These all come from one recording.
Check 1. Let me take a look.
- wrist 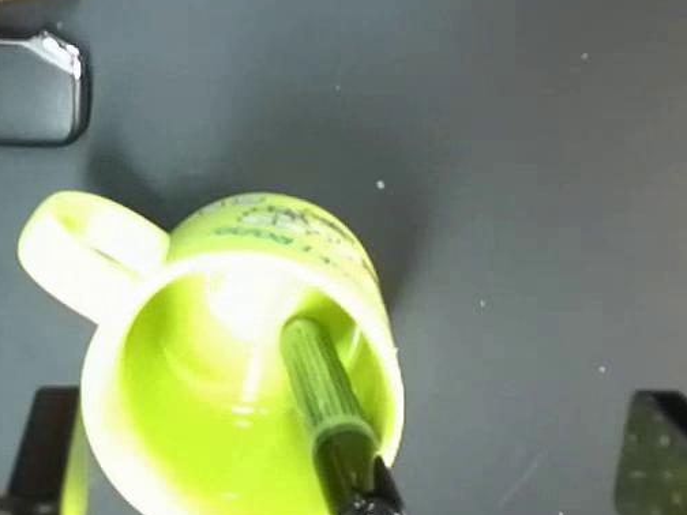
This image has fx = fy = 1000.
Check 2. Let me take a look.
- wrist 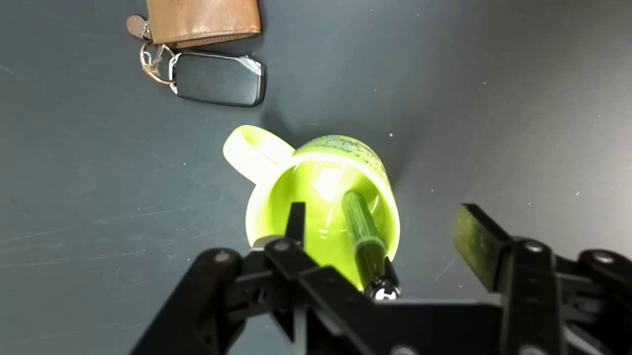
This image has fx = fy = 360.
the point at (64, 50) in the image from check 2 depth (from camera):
29 centimeters
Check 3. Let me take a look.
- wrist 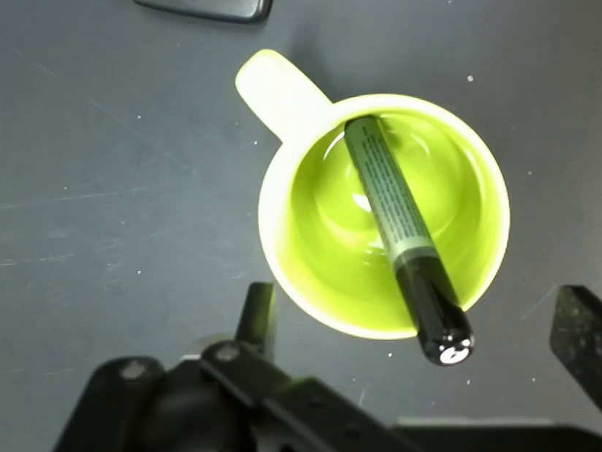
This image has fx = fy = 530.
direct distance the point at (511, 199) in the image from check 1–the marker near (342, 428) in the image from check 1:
12 centimeters
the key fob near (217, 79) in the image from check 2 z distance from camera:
27 centimeters
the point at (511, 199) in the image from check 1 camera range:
35 centimeters
